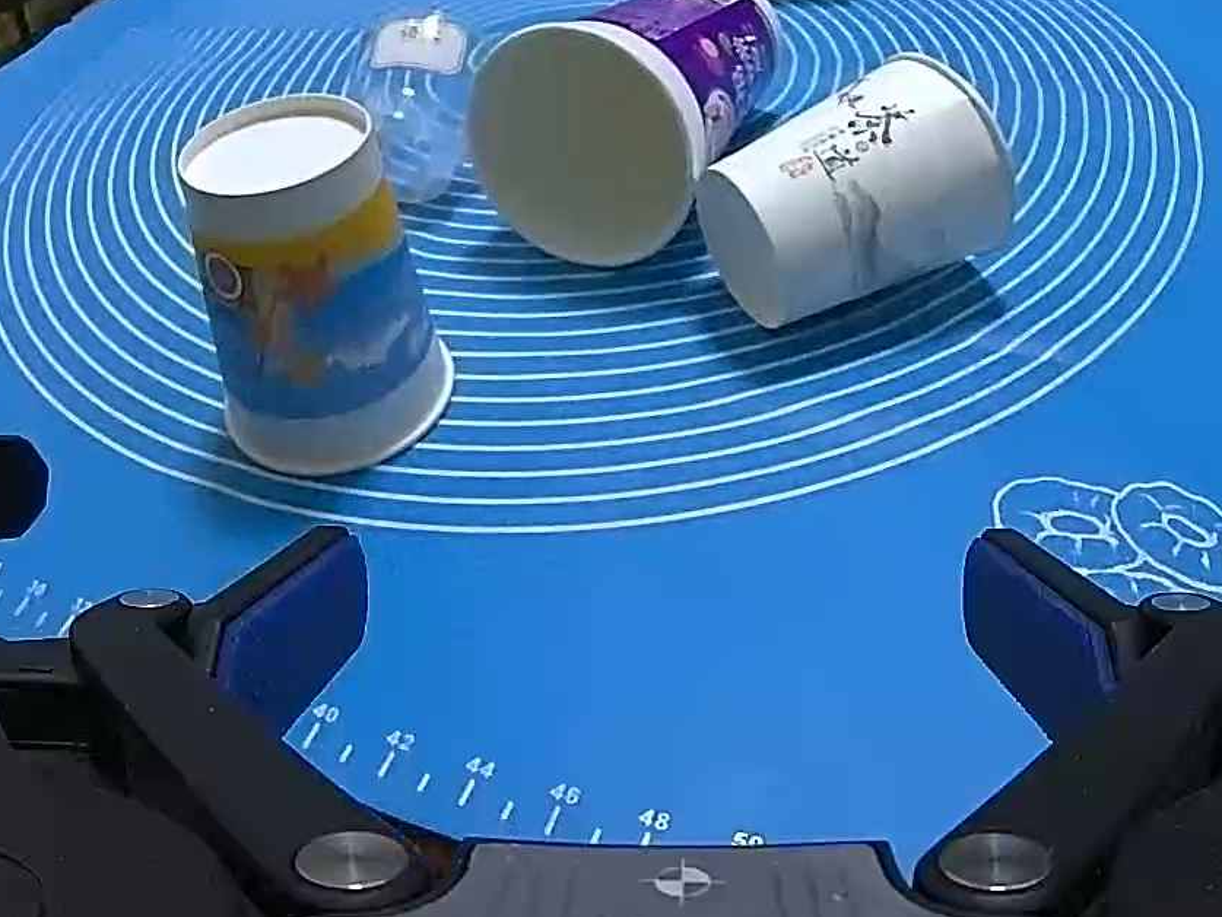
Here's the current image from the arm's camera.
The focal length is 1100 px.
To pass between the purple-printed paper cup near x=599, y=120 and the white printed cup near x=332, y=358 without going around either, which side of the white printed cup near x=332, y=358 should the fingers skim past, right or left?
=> right
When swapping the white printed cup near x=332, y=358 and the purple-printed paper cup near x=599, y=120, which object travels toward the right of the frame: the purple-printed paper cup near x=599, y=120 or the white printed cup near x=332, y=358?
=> the white printed cup
